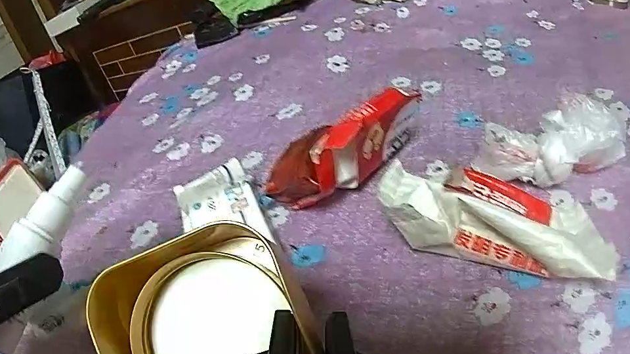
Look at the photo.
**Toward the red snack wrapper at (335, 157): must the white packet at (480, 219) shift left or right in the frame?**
Left.

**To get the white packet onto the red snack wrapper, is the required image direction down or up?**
Up.

